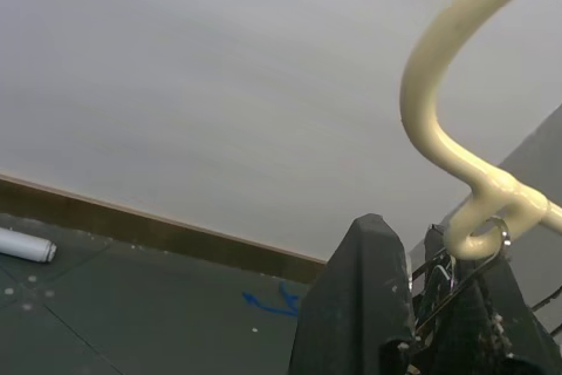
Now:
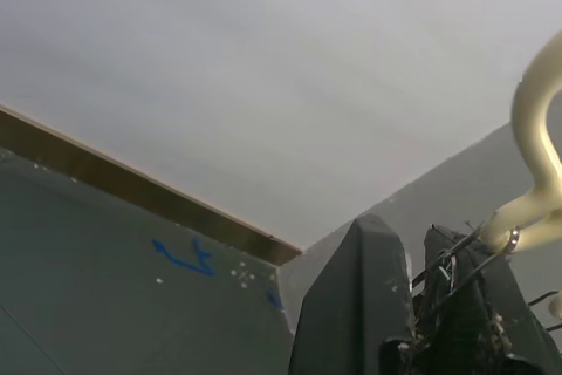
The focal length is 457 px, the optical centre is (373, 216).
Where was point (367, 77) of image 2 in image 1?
hidden
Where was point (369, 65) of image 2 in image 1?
hidden
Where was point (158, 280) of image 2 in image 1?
[254, 330]
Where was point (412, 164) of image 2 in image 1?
hidden
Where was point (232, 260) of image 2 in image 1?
hidden
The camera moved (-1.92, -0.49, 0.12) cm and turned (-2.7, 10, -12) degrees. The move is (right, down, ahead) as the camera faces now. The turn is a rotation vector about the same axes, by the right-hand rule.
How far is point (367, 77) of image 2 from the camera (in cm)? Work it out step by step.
In image 1: hidden, so can't triangulate
Estimated depth ≈ 73.2 cm
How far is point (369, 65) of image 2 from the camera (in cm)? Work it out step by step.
In image 1: hidden, so can't triangulate
Estimated depth ≈ 71.2 cm
